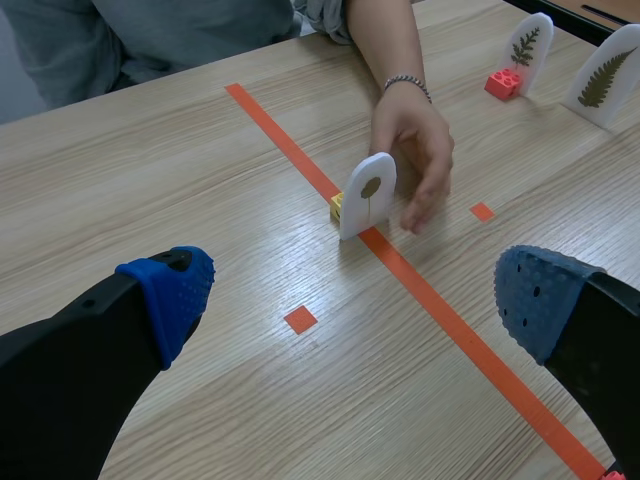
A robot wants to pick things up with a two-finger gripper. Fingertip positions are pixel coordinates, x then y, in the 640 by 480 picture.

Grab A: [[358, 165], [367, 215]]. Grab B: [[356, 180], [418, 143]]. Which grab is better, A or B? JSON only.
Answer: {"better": "A", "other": "finger_hits_object"}

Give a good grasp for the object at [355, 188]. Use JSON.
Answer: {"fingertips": [[330, 207], [403, 169]]}

